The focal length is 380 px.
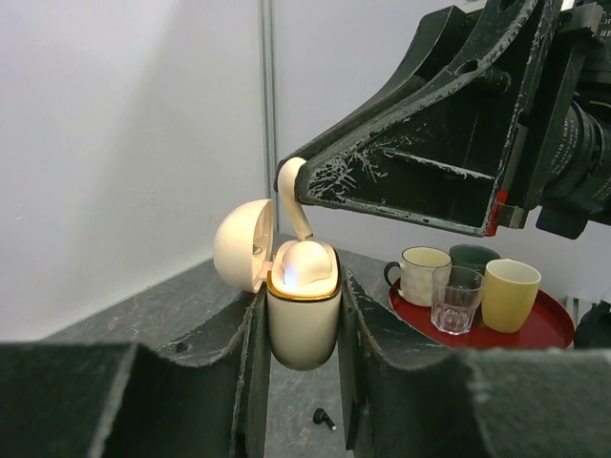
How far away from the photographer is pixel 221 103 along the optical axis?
85.3 centimetres

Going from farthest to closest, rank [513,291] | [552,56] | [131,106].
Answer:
[131,106], [513,291], [552,56]

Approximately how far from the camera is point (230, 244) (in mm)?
106

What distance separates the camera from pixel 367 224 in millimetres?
915

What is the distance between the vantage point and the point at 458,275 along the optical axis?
0.645 meters

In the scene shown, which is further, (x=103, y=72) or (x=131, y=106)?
(x=131, y=106)

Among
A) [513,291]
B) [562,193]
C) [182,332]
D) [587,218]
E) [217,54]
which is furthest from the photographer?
[217,54]

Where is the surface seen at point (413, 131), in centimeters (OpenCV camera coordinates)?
(4.0, -3.8, 14.4)

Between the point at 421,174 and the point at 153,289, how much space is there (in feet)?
2.355

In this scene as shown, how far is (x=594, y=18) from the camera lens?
137 mm

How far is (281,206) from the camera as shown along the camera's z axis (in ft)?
3.470

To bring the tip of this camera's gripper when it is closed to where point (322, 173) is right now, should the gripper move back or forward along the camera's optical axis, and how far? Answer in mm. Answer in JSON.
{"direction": "back", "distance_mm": 19}

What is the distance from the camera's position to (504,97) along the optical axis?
0.484 feet

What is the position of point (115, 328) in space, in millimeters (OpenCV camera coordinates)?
(-333, 167, 630)

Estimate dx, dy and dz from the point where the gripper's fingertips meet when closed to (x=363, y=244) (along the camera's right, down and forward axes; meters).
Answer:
(0.131, 0.017, 0.784)

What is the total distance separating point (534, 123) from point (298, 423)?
0.428m

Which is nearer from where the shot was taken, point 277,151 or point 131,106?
point 131,106

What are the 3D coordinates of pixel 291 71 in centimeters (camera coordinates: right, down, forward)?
(-4.8, -39.1, 91.3)

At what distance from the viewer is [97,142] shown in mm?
647

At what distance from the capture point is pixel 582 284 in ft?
2.327

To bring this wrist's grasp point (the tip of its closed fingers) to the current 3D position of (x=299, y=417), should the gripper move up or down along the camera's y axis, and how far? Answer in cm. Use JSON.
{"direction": "down", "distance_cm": 21.6}

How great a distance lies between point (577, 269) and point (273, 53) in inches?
32.28

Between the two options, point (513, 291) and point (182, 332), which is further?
point (182, 332)

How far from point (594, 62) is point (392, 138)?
0.132m

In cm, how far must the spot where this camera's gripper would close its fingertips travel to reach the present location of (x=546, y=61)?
13.3

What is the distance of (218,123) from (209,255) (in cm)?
31.5

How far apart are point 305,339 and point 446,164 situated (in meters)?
0.096
